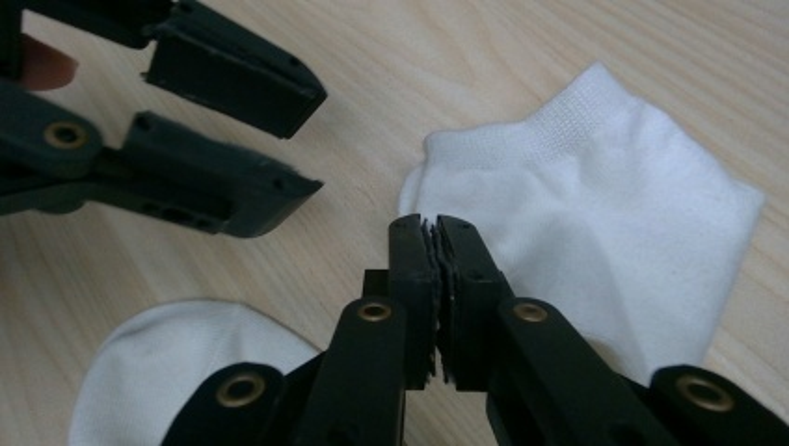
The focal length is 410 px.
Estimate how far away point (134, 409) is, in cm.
11.6
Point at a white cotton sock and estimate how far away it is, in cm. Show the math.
Pixel: (613, 214)
Endpoints: (484, 126), (724, 302)
Size in pixels = sqrt((724 - 484)^2 + (302 - 126)^2) = 298 px
True size ≈ 8.5 cm
Distance from the camera = focal length * true size / size in pixels = 410 * 8.5 / 298 = 11.7 cm
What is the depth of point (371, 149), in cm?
14.3
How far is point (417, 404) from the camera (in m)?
0.113
